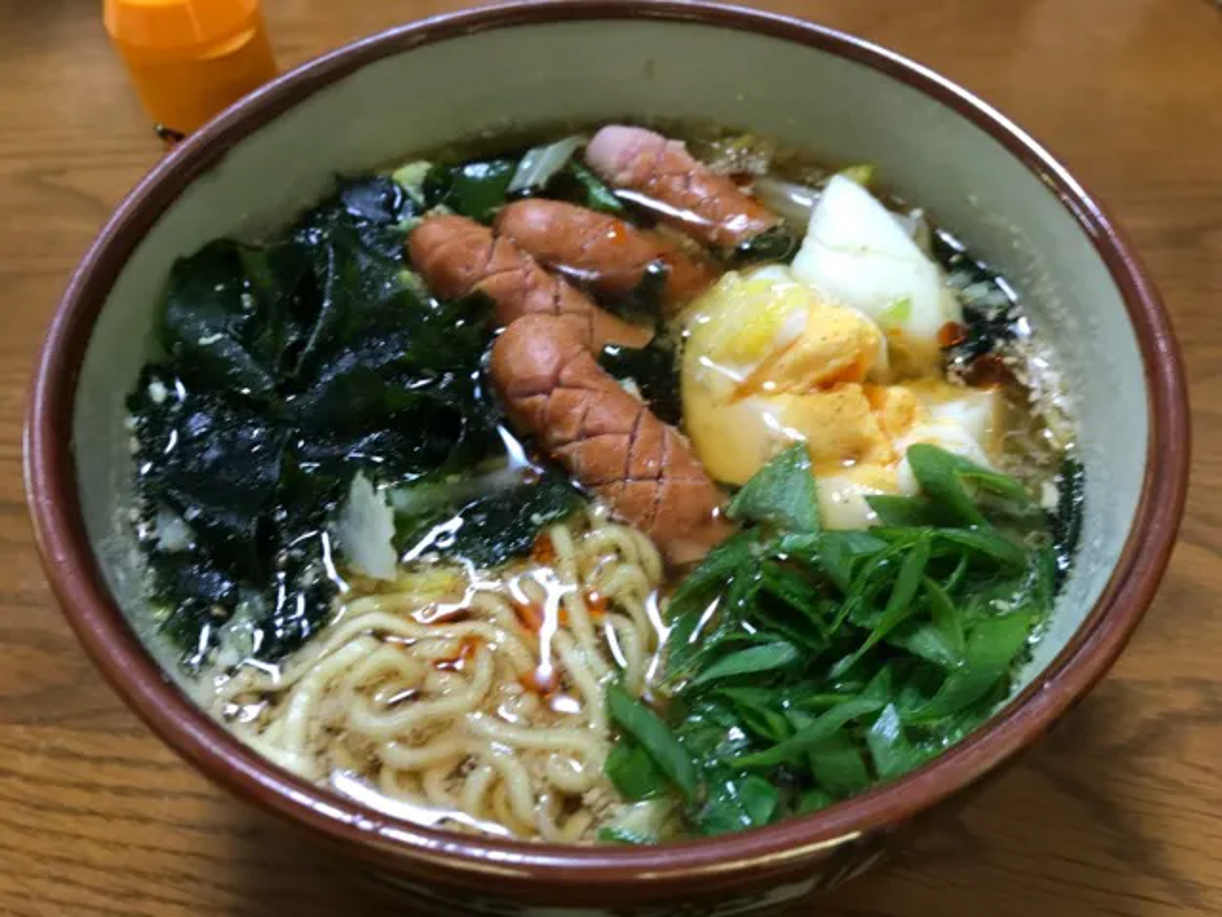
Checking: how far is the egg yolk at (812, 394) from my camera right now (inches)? approximately 11.0 inches
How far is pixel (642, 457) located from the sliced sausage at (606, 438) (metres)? approximately 0.007 metres
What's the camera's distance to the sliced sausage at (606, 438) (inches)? approximately 10.9 inches
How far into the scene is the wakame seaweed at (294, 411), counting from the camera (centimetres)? approximately 27.9 centimetres
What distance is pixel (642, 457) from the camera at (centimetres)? approximately 27.6 centimetres
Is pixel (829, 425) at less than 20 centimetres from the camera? no
